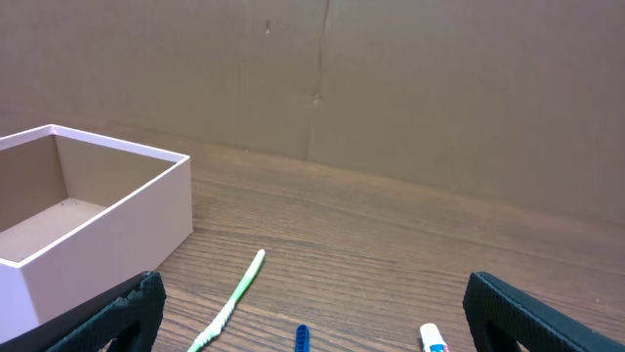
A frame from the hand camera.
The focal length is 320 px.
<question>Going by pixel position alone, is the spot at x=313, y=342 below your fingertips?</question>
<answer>yes</answer>
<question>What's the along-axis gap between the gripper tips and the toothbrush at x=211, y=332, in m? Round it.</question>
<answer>0.12 metres</answer>
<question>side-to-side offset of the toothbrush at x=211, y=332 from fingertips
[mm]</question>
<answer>left 84 millimetres</answer>
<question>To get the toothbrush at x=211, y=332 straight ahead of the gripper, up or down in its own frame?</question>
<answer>down</answer>
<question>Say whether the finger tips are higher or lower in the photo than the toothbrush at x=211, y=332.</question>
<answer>higher</answer>
